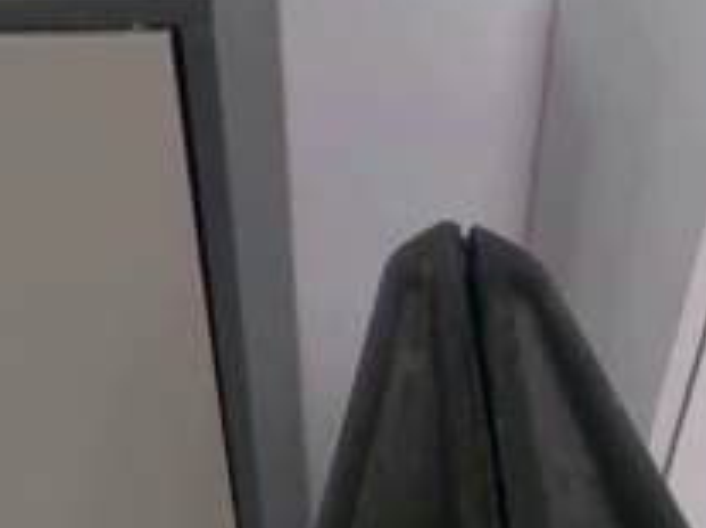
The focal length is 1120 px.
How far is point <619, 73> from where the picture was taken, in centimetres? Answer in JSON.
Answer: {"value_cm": 48.1}
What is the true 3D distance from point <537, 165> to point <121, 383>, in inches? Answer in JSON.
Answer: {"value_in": 13.7}
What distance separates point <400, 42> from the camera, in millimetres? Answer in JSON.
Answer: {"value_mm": 646}
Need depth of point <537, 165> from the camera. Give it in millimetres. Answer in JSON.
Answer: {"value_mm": 685}
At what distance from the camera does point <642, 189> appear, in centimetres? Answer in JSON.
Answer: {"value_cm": 44.5}
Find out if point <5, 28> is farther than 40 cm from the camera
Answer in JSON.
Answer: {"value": false}
